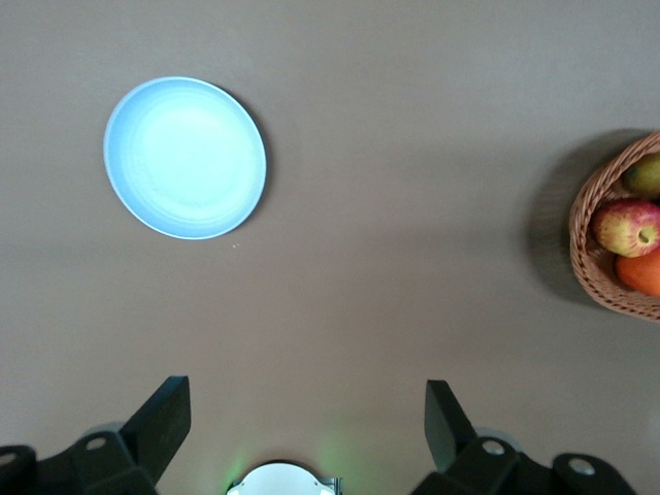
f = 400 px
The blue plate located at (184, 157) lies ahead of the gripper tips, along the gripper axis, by 36.0 cm.
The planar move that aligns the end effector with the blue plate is 18.1 cm left and 15.2 cm up.
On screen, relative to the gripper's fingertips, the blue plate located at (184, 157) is higher.
